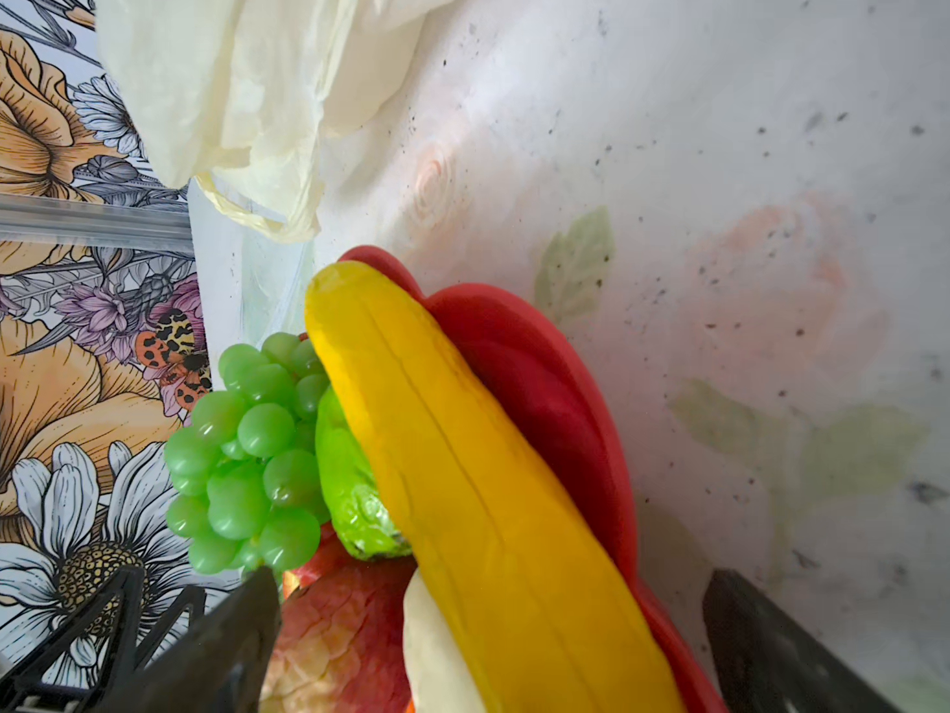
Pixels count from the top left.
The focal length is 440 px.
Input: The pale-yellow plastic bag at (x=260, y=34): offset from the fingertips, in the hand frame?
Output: left by 0.061 m / up by 0.106 m / forward by 0.081 m
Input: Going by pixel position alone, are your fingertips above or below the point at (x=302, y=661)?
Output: above
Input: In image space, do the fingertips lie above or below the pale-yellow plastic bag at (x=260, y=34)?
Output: below
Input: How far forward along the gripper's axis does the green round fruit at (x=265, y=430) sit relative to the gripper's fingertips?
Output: 0.068 m
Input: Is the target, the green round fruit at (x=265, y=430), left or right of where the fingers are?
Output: left
